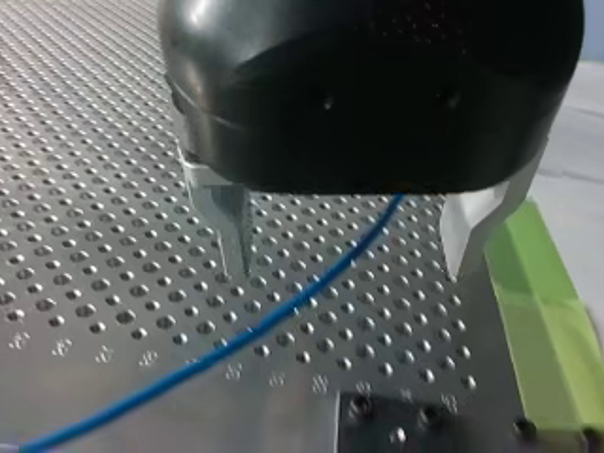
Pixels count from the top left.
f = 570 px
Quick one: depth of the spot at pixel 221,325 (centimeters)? 28.5 cm
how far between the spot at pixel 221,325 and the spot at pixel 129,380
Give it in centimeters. 5.2 cm
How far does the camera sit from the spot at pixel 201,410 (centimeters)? 24.2 cm
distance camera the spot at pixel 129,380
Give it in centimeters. 25.2 cm
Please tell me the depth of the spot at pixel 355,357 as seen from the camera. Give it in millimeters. 277 mm
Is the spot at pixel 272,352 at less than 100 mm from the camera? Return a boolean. False
